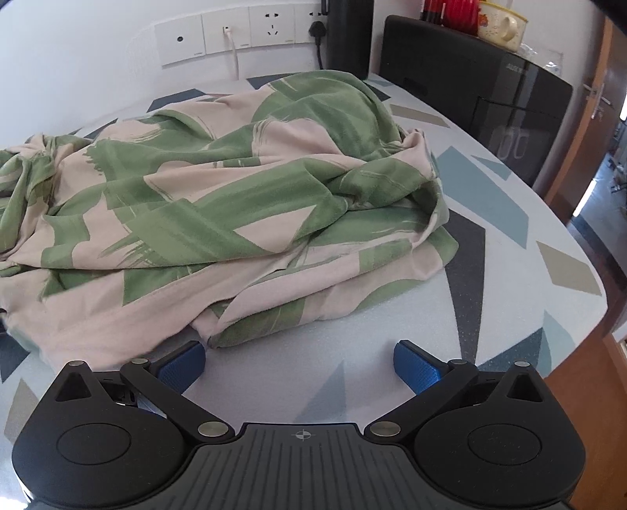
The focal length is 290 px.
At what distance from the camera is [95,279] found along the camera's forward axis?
155 millimetres

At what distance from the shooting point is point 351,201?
0.189 meters

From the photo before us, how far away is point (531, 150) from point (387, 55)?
35.3 centimetres

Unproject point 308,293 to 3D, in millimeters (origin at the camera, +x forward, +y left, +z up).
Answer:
(155, -6, -10)

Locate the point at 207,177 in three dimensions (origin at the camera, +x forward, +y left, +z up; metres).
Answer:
(0.188, 0.062, 0.067)

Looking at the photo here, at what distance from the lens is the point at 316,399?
0.466ft

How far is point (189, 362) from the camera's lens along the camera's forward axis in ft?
0.372

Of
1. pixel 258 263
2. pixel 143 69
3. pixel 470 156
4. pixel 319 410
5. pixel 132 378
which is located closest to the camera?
pixel 132 378

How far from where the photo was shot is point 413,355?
0.372ft

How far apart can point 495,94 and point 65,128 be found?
763mm

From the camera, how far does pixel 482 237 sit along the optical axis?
0.210m

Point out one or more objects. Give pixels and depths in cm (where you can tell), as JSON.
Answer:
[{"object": "wooden door", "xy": [587, 117]}, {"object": "table cover", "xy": [490, 243], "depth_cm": 20.6}, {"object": "socket strip", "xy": [235, 33], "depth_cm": 39.4}, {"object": "black appliance", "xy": [482, 82], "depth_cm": 29.0}, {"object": "mug", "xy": [502, 21]}, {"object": "garment", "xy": [235, 204], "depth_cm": 16.9}]

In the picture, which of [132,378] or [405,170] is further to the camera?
[405,170]

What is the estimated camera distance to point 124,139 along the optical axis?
0.772ft

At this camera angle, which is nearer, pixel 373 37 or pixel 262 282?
pixel 262 282

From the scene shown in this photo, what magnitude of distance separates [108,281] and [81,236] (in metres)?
0.056

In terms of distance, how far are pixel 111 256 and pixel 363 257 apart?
151mm

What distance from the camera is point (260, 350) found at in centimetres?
15.8
